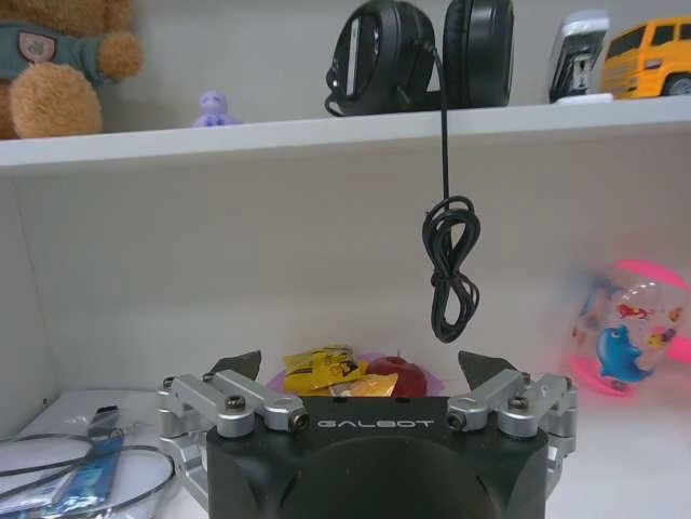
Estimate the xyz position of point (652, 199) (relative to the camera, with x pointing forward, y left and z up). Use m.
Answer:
(0.567, -0.421, 0.086)

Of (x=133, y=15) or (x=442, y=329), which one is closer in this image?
(x=442, y=329)

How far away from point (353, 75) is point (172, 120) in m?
0.293

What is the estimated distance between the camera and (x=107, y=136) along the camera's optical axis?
1.031 ft

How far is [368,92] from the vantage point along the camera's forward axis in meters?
0.340

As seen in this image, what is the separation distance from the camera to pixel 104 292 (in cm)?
58.5

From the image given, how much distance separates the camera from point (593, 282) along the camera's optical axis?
58.8 centimetres

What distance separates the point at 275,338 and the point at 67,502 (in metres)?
0.289

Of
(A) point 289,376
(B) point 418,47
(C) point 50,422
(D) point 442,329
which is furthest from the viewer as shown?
(C) point 50,422

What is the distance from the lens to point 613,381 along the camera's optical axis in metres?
0.532

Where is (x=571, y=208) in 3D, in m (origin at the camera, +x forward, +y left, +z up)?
(0.568, -0.312, 0.074)

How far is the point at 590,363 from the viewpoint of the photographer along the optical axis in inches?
21.79

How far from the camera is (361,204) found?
0.564 m

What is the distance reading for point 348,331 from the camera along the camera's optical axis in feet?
1.964

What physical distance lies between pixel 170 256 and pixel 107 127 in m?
0.182

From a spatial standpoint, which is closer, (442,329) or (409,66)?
(409,66)

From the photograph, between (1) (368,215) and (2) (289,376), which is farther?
(1) (368,215)

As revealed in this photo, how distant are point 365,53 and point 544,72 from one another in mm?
313

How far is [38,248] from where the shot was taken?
1.873 ft

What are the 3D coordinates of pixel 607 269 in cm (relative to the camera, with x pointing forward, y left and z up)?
(58.2, -36.9, -1.0)

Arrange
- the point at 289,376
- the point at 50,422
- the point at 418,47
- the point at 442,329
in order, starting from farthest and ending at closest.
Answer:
1. the point at 50,422
2. the point at 289,376
3. the point at 442,329
4. the point at 418,47

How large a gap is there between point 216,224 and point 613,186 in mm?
534

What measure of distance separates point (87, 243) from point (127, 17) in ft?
0.947
